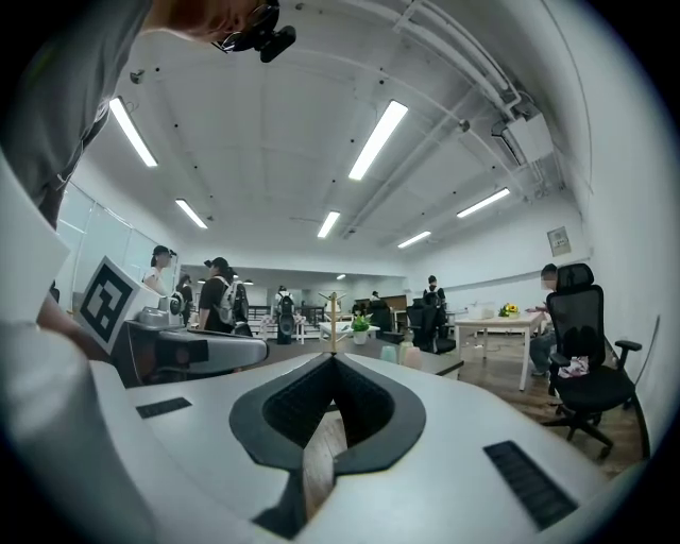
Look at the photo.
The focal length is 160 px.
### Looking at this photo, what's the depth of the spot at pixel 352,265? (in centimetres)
about 556.1 cm

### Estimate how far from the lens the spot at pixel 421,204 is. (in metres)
about 3.638 m

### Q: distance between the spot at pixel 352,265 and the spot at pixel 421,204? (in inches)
about 114.4 in

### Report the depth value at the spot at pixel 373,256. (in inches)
about 230.7 in

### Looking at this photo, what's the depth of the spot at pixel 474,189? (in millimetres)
about 2754 mm

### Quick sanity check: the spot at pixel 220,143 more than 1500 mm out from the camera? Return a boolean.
true

